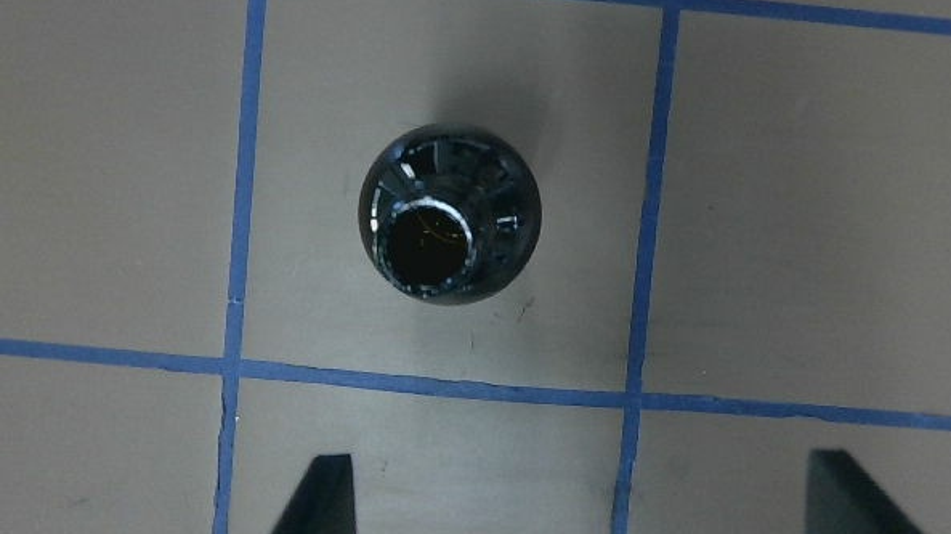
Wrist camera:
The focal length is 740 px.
sideways and up-down gripper shift to the bottle:
3.2 centimeters to the left, 5.1 centimeters up
